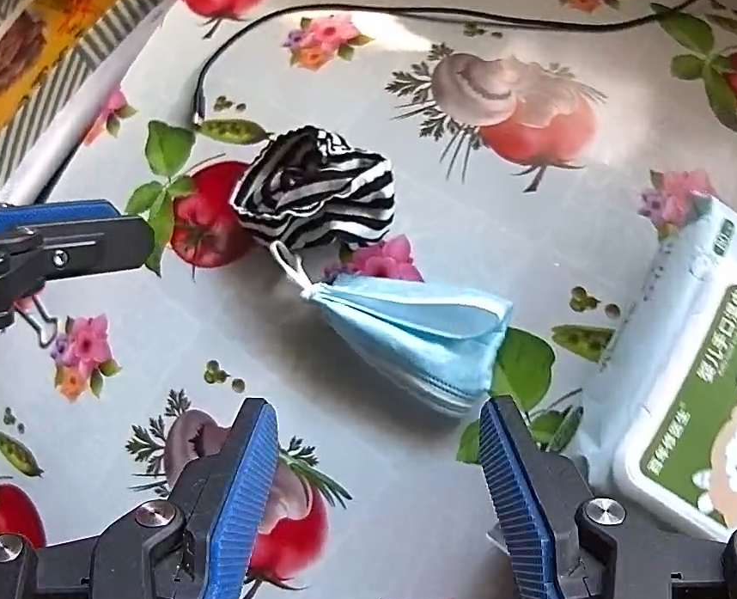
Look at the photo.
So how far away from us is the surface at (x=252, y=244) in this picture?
28.3 centimeters

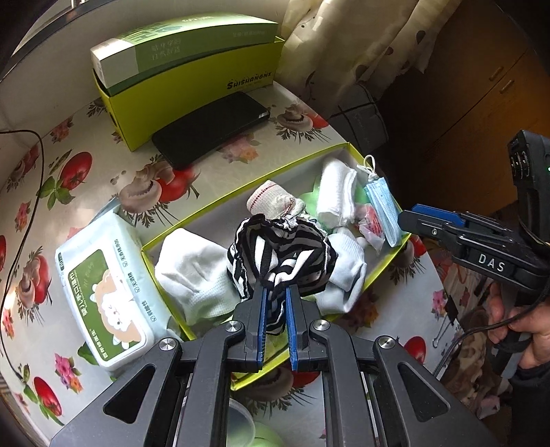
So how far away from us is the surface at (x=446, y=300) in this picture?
26.2 centimeters

